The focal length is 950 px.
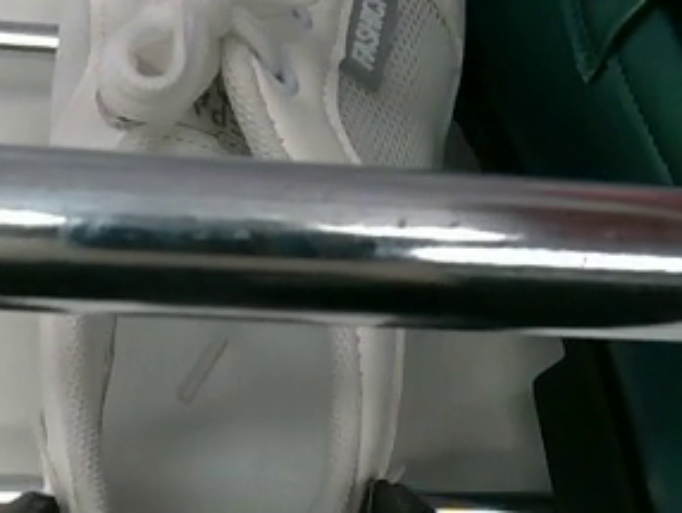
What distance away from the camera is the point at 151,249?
88 millimetres

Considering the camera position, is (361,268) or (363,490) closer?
(361,268)

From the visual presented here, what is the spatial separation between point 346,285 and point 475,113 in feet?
0.51

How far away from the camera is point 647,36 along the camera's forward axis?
7.35 inches

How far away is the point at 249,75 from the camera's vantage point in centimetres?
15.0

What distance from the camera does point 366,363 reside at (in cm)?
14.5

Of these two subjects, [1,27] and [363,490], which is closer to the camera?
[363,490]

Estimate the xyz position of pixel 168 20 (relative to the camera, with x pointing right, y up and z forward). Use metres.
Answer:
(-0.026, 0.034, 0.143)

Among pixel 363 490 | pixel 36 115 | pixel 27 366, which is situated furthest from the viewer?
pixel 36 115

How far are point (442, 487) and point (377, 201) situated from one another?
16.1 centimetres

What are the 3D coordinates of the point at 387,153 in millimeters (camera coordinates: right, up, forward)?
(8, 18, 173)

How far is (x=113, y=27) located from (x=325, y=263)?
0.248 ft

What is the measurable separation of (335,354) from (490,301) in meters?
0.06

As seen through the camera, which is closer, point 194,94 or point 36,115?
point 194,94

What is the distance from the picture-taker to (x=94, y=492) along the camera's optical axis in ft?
0.43

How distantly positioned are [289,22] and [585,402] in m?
0.10

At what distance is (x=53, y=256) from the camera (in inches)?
3.38

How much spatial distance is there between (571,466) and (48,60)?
0.17m

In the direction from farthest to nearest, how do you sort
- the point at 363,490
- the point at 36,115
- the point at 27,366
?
the point at 36,115, the point at 27,366, the point at 363,490

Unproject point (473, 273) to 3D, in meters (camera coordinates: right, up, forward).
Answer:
(0.013, -0.002, 0.094)

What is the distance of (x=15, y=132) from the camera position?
0.818 ft

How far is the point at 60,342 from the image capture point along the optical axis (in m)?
0.14

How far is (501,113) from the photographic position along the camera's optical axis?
0.748ft
